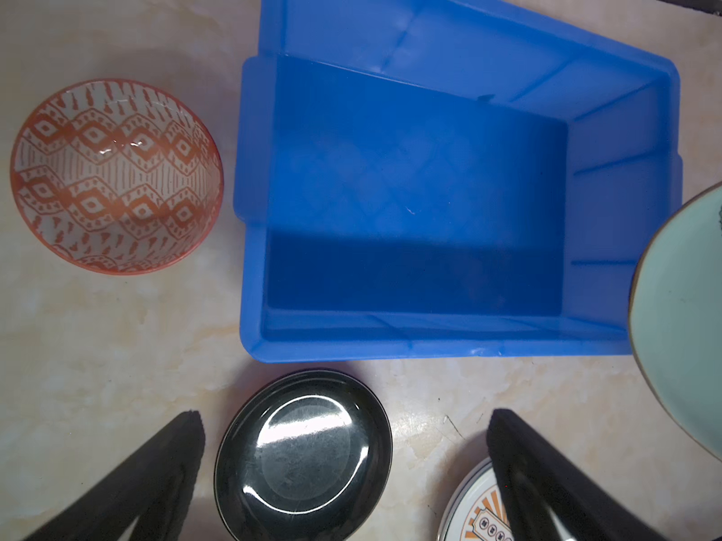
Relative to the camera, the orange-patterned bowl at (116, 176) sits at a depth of 8 in.
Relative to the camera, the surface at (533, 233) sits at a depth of 14 in.
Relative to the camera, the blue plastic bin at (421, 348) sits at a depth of 8 in.
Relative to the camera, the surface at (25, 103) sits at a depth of 8 in.
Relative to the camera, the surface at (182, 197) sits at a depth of 9 in.
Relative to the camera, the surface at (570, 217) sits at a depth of 14 in.
